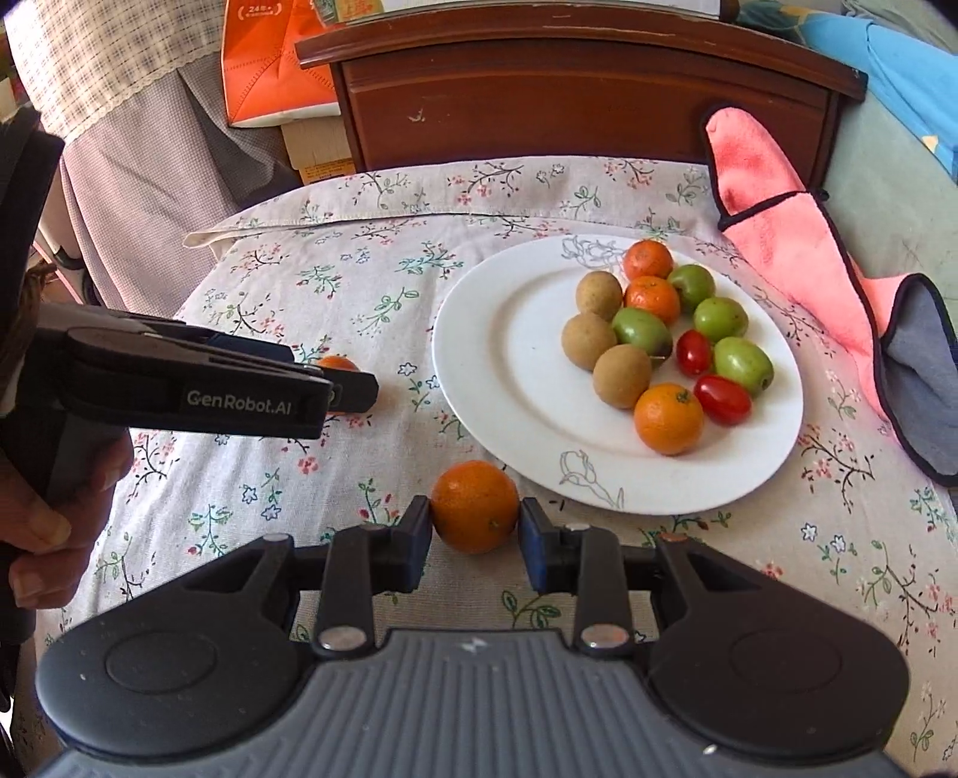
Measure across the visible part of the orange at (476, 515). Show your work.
Real size ≈ 3.0 cm
Edge pixels: (469, 461), (481, 553)
Size in pixels = √((481 − 469)² + (553 − 461)²) = 93 px
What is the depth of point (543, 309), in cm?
25.6
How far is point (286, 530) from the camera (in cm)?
18.7
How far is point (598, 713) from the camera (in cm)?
4.2
